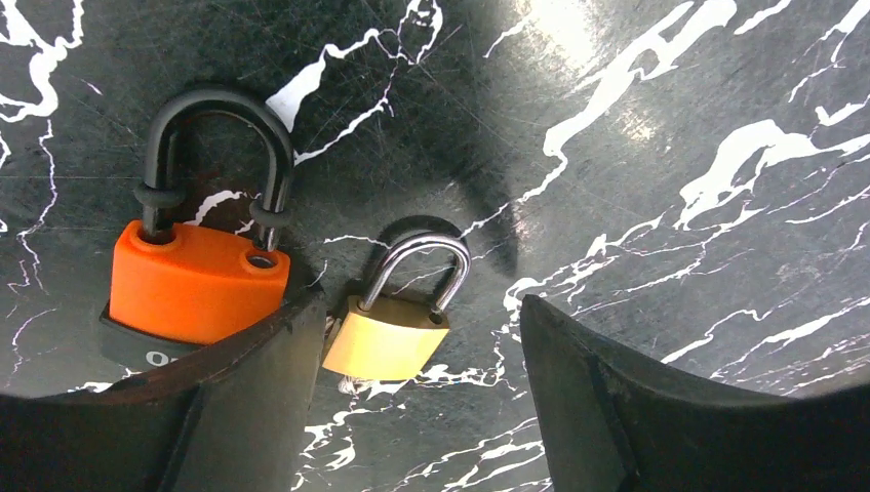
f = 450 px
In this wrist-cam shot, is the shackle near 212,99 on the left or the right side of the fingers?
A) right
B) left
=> B)
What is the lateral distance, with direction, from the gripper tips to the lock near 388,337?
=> Left by 10 mm
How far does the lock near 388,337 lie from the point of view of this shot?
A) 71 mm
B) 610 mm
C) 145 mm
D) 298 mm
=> C)
